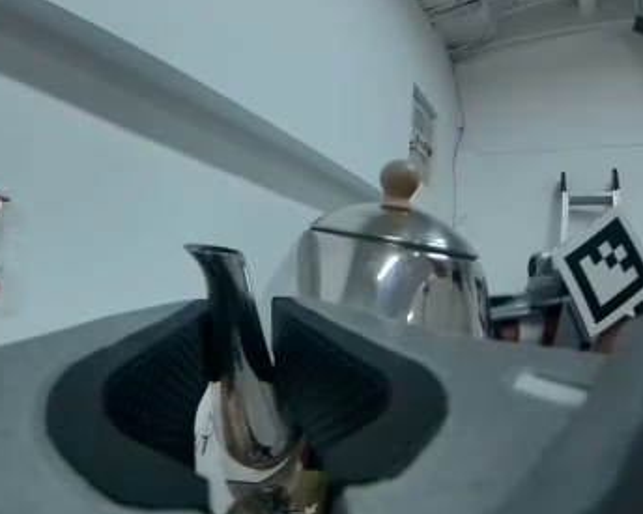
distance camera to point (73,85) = 399 mm.
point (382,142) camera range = 1177 mm.
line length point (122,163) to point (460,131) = 2263 mm.
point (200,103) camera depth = 632 mm.
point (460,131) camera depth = 2010 mm.
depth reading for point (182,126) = 643 mm.
